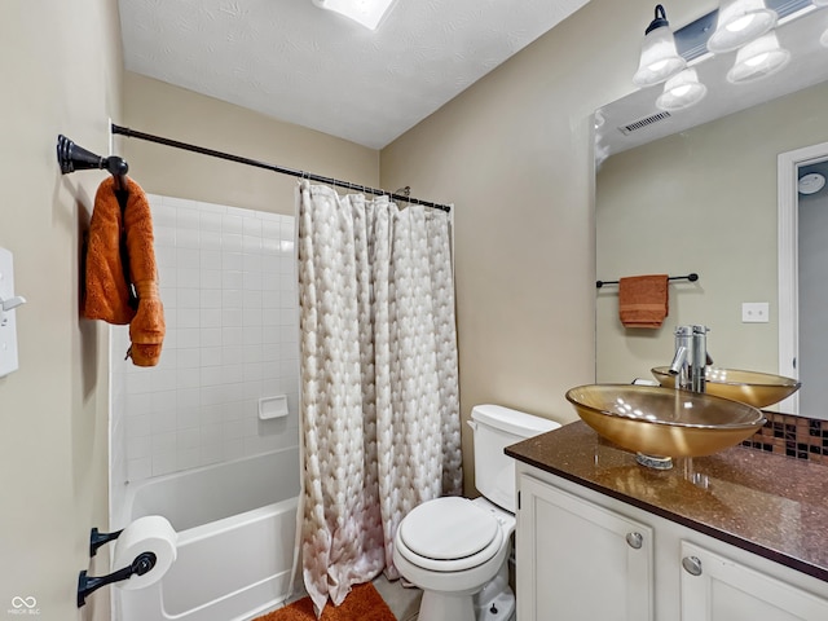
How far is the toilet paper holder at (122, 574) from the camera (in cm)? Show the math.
Edges: (77, 606), (154, 553)
Physical size ≈ 18.8 cm
Size in pixels = √((154 − 77)² + (606 − 553)²) = 93 px
Focal length ≈ 360 px
Distance from the camera = focal length × physical size ÷ size in pixels = 360 × 18.8 ÷ 93 = 72.8 cm
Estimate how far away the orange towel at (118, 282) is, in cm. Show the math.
Edges: (131, 178), (131, 361)
Physical size ≈ 37.0 cm
Size in pixels = 361 − 178 = 183 px
Distance from the camera = focal length × physical size ÷ size in pixels = 360 × 37.0 ÷ 183 = 72.8 cm
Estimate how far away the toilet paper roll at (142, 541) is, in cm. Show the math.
Edges: (144, 516), (144, 588)
Physical size ≈ 16.0 cm
Size in pixels = 588 − 516 = 72 px
Distance from the camera = focal length × physical size ÷ size in pixels = 360 × 16.0 ÷ 72 = 80.0 cm
